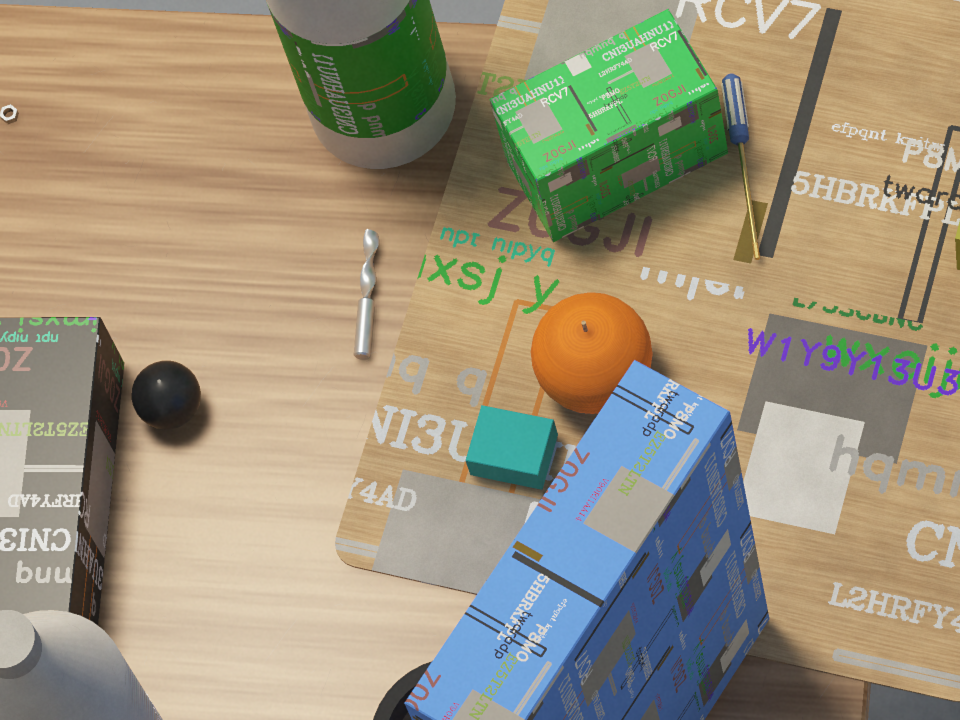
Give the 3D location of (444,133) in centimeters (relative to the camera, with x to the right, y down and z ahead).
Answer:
(-2.1, -13.4, 237.3)

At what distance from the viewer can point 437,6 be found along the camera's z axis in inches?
130.49

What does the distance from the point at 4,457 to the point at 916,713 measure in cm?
98.8

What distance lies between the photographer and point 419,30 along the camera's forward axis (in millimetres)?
2267

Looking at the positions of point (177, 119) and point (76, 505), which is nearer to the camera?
point (76, 505)

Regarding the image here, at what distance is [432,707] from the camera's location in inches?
75.31

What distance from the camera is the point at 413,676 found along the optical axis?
7.253 feet

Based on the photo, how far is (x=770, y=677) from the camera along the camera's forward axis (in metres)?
2.209

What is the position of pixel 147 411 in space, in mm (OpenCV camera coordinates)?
(-190, 29, 2290)

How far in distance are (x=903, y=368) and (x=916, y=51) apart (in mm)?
203

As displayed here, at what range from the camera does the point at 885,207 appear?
2.313m

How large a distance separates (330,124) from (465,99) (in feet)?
0.309

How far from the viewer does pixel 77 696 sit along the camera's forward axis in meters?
1.976

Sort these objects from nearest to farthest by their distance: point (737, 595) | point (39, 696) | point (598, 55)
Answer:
point (39, 696) < point (737, 595) < point (598, 55)

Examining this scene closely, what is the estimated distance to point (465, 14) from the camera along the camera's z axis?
330.8 cm

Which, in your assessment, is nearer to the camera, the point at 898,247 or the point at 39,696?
the point at 39,696

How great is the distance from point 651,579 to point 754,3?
1.705ft
